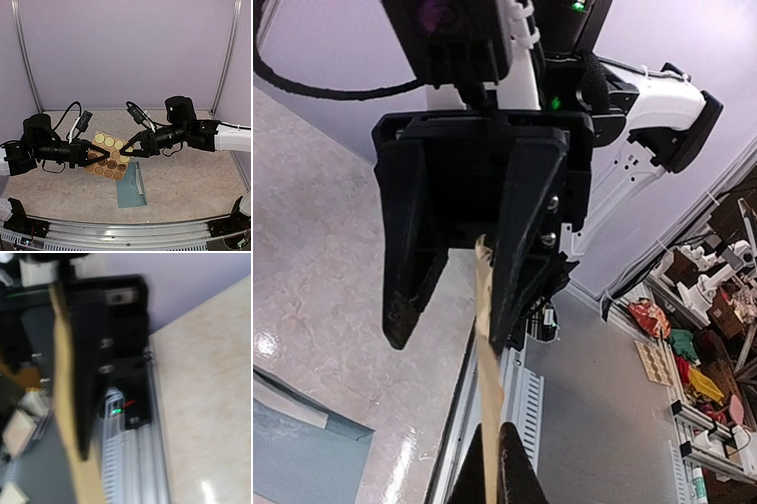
### Depth reading at the spot at (x=722, y=376)? [centimetres]
280.0 centimeters

### Depth reading at the spot at (x=518, y=394)? [centimetres]
49.7 centimeters

### Depth reading at the spot at (x=746, y=141)? [centimetres]
63.6 centimeters

### Depth reading at the spot at (x=631, y=110)? [centimetres]
29.0 centimeters

### Depth reading at the spot at (x=466, y=312)? [centimetres]
55.7 centimeters

### Depth reading at the spot at (x=520, y=252)? [centimetres]
12.2 centimeters

